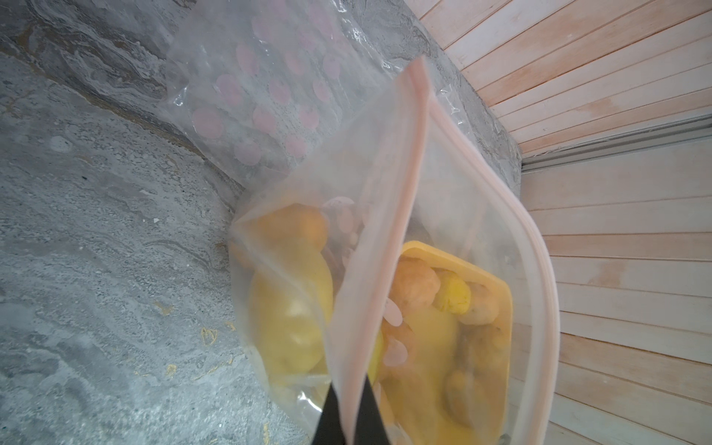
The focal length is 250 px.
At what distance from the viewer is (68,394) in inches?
6.53

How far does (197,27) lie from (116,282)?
0.691 feet

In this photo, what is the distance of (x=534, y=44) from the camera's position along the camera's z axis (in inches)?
17.50

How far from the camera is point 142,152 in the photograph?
0.194 m

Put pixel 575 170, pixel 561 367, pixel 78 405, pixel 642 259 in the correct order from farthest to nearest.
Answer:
pixel 575 170
pixel 561 367
pixel 642 259
pixel 78 405

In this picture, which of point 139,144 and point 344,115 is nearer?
point 139,144

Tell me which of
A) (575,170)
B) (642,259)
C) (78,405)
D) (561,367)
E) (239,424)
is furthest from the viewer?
(575,170)

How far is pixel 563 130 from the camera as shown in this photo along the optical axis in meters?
0.624

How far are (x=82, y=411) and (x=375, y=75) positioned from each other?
0.431 meters

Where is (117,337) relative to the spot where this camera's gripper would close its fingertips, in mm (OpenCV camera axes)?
(-170, 25, 86)

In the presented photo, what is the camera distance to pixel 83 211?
173 millimetres

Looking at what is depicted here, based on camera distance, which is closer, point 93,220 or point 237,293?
point 93,220

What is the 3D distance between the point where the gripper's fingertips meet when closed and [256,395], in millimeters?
197

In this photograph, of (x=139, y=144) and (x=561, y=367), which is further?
(x=561, y=367)

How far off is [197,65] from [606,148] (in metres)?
0.871

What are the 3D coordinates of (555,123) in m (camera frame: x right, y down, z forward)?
(0.500, -0.237, 0.604)

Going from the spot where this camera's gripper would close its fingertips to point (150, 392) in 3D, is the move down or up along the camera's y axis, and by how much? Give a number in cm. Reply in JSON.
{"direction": "down", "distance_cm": 6.8}

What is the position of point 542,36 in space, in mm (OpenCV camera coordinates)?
(334, -309, 431)

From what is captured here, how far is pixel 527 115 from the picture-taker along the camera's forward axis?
597 millimetres

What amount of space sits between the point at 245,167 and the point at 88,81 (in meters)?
0.115

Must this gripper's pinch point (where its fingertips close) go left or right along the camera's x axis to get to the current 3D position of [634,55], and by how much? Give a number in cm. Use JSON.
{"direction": "right", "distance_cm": 49.8}

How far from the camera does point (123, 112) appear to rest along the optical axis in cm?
18.8

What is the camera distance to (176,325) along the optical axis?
203mm

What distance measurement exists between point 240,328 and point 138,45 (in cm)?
23.4

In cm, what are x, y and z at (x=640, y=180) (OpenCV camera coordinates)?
(67.3, -10.3, 57.5)

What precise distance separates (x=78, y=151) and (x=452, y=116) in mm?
511

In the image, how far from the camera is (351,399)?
7.2 centimetres
